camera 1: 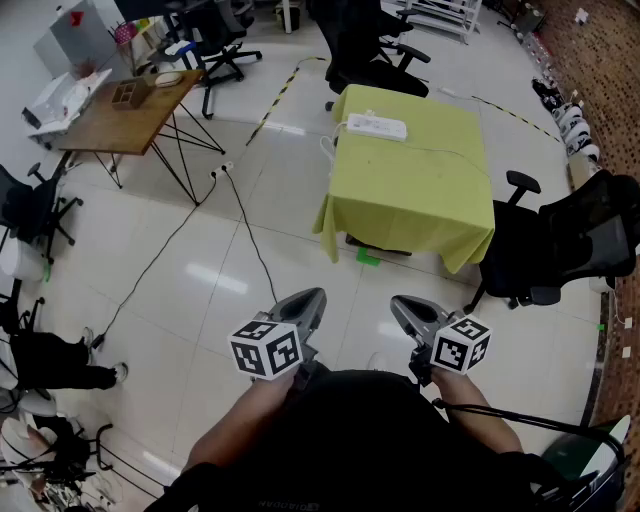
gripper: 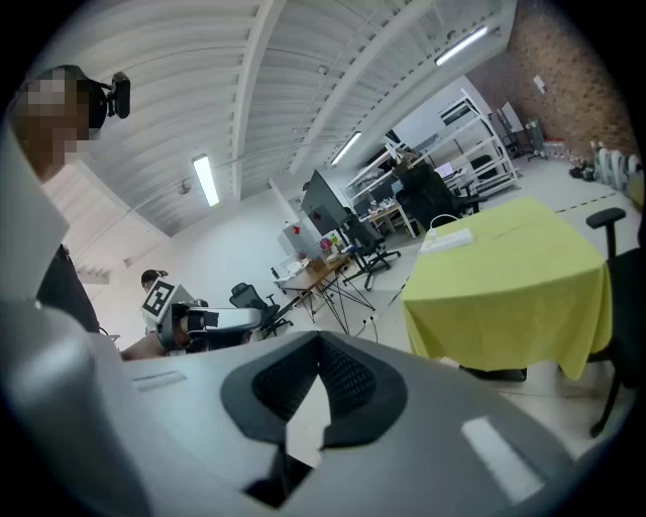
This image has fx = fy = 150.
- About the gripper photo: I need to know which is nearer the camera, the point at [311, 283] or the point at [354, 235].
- The point at [311, 283]
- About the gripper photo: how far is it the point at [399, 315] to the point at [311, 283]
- Roughly 0.89 meters
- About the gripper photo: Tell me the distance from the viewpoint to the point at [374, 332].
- Roughly 1.33 meters
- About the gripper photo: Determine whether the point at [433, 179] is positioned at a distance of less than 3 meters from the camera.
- Yes
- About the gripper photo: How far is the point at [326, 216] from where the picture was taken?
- Roughly 2.14 meters
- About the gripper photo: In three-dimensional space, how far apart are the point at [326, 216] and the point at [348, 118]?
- Roughly 2.60 meters
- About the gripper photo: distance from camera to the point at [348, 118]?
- Roughly 2.68 meters
